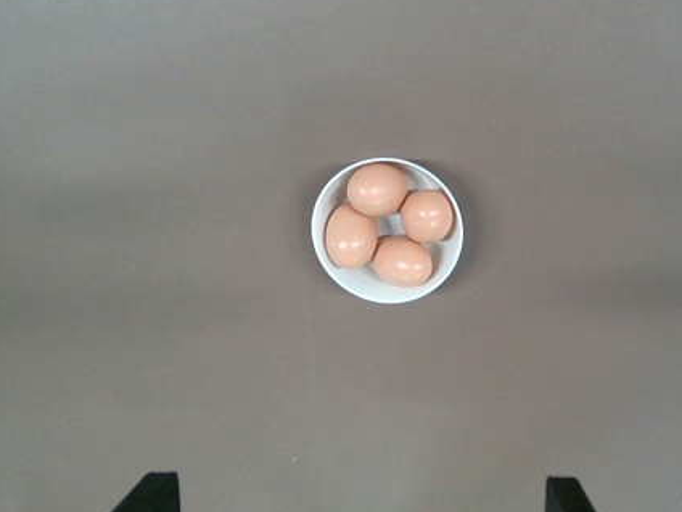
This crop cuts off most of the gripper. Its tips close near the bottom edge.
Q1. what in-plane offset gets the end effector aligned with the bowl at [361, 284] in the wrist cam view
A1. 0.026 meters to the left / 0.002 meters up

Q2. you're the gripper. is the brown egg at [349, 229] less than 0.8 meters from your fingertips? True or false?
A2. true

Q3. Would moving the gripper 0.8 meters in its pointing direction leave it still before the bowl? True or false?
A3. false

